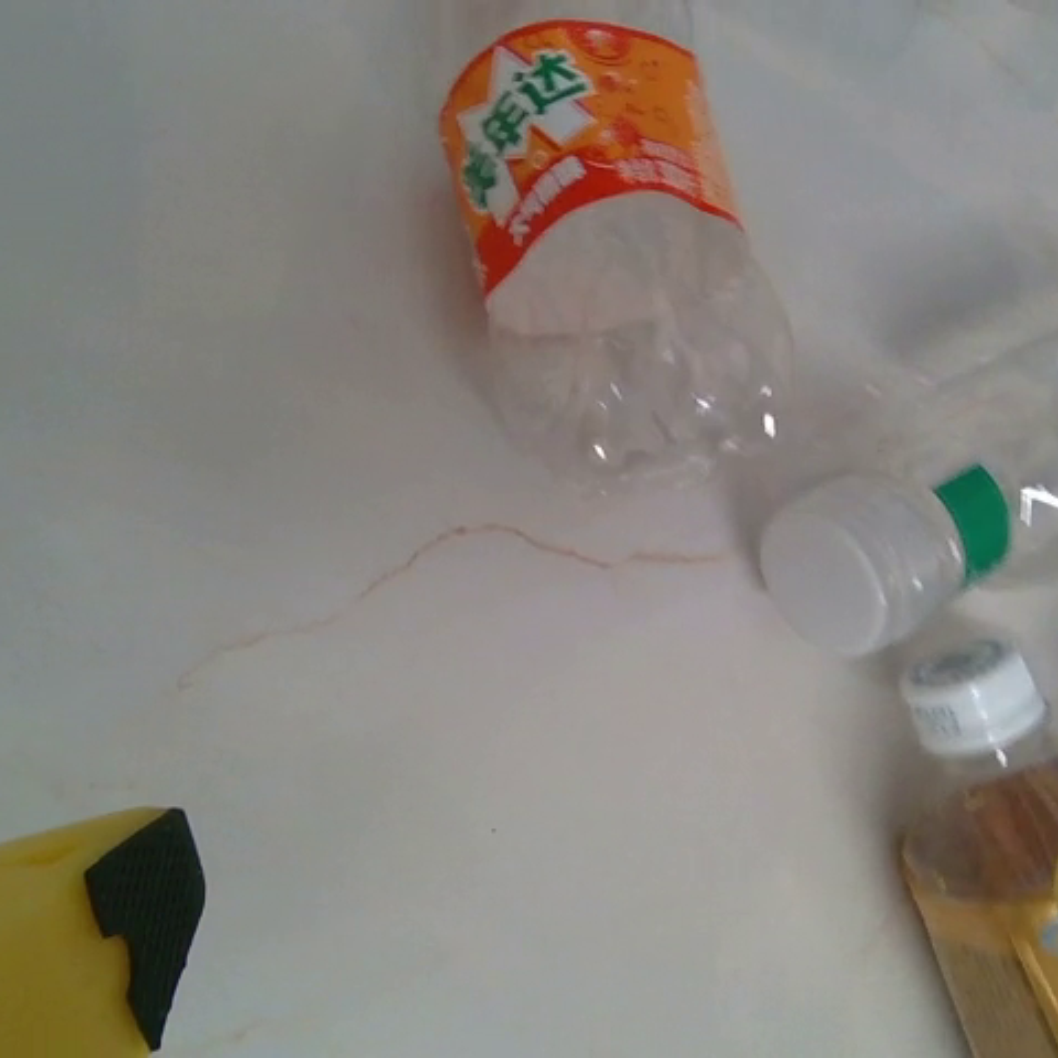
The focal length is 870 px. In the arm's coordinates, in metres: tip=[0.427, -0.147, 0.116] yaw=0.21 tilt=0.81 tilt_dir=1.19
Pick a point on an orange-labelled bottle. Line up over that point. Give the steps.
Orange-labelled bottle: pixel (622, 289)
Going straight down, the gripper lands at: (391, 784)
Offset right in the picture ≈ 0.023 m
Offset up in the picture ≈ 0.087 m
Picture right, in the arm's axes = (cos(yaw), sin(yaw)) = (cos(0.21), sin(0.21)) = (0.978, 0.208)
Picture up, in the arm's axes = (-sin(yaw), cos(yaw)) = (-0.208, 0.978)
Move = offset right * picture right + offset up * picture up = 0.023 * (0.978, 0.208) + 0.087 * (-0.208, 0.978) = (0.004, 0.090) m
Target = tip + move = (0.427, -0.147) + (0.004, 0.090) = (0.431, -0.057) m
Distance to move = sqrt(0.004^2 + 0.090^2) = 0.090 m
Lined up already (within 0.02 m)? 0.090 >= 0.02, so no
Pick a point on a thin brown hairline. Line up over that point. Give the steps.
Thin brown hairline: pixel (461, 530)
Going straight down, the gripper lands at: (391, 784)
Offset right in the picture ≈ 0.013 m
Offset up in the picture ≈ 0.052 m
Picture right, in the arm's axes = (cos(yaw), sin(yaw)) = (cos(0.21), sin(0.21)) = (0.978, 0.208)
Picture up, in the arm's axes = (-sin(yaw), cos(yaw)) = (-0.208, 0.978)
Move = offset right * picture right + offset up * picture up = 0.013 * (0.978, 0.208) + 0.052 * (-0.208, 0.978) = (0.002, 0.054) m
Target = tip + move = (0.427, -0.147) + (0.002, 0.054) = (0.429, -0.093) m
Distance to move = sqrt(0.002^2 + 0.054^2) = 0.054 m
Lined up already (within 0.02 m)? 0.054 >= 0.02, so no
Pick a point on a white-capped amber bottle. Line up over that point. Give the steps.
White-capped amber bottle: pixel (975, 827)
Going straight down, the gripper lands at: (391, 784)
Offset right in the picture ≈ 0.130 m
Offset up in the picture ≈ -0.015 m
Picture right, in the arm's axes = (cos(yaw), sin(yaw)) = (cos(0.21), sin(0.21)) = (0.978, 0.208)
Picture up, in the arm's axes = (-sin(yaw), cos(yaw)) = (-0.208, 0.978)
Move = offset right * picture right + offset up * picture up = 0.130 * (0.978, 0.208) + (-0.015) * (-0.208, 0.978) = (0.130, 0.012) m
Target = tip + move = (0.427, -0.147) + (0.130, 0.012) = (0.557, -0.135) m
Distance to move = sqrt(0.130^2 + 0.012^2) = 0.131 m
Lined up already (within 0.02 m)? 0.131 >= 0.02, so no
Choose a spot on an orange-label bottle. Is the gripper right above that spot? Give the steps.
Orange-label bottle: pixel (605, 243)
Going straight down, the gripper lands at: (391, 784)
Offset right in the picture ≈ 0.019 m
Offset up in the picture ≈ 0.095 m
Picture right, in the arm's axes = (cos(yaw), sin(yaw)) = (cos(0.21), sin(0.21)) = (0.978, 0.208)
Picture up, in the arm's axes = (-sin(yaw), cos(yaw)) = (-0.208, 0.978)
Move = offset right * picture right + offset up * picture up = 0.019 * (0.978, 0.208) + 0.095 * (-0.208, 0.978) = (-0.001, 0.097) m
Target = tip + move = (0.427, -0.147) + (-0.001, 0.097) = (0.426, -0.050) m
Distance to move = sqrt((-0.001)^2 + 0.097^2) = 0.097 m
Lined up (within 0.02 m)? 0.097 >= 0.02, so no
